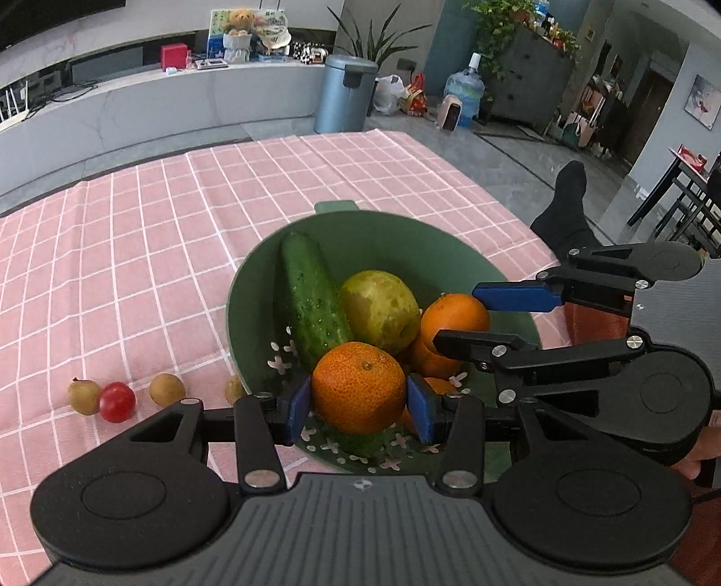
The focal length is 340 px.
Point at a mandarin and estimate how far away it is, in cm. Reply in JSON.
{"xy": [358, 386], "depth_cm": 13.7}
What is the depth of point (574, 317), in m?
0.31
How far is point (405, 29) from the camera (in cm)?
164.7
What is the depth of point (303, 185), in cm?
40.0
